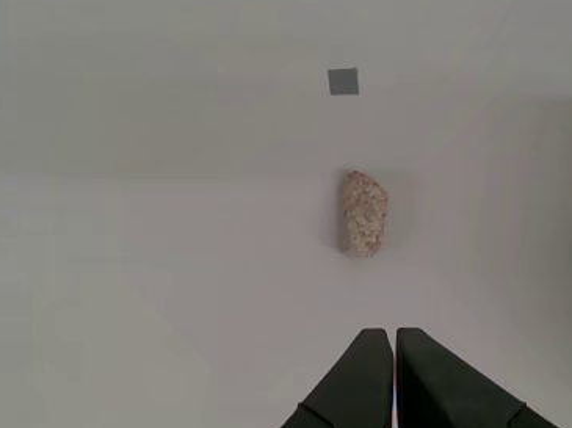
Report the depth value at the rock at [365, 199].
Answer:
413 millimeters
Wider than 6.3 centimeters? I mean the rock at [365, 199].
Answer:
No
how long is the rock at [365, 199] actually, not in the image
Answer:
58 millimeters
